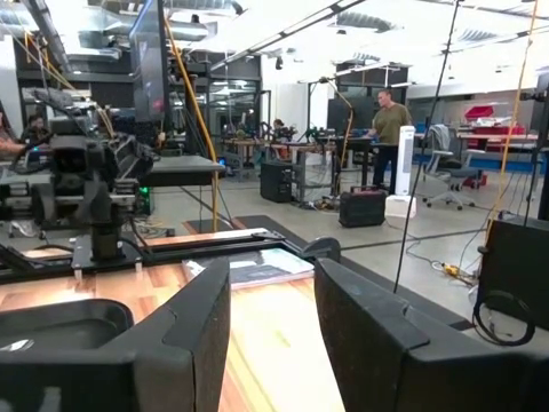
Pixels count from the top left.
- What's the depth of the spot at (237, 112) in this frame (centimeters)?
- It's roughly 570.7 cm from the lens.
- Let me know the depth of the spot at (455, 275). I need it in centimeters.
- Around 288.3 cm.
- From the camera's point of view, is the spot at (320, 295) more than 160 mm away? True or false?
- false
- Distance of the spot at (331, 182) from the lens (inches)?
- Roughly 191.5 in.
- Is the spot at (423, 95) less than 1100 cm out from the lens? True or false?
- true
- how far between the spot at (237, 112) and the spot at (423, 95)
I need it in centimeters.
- Around 280.8 cm, point to point.
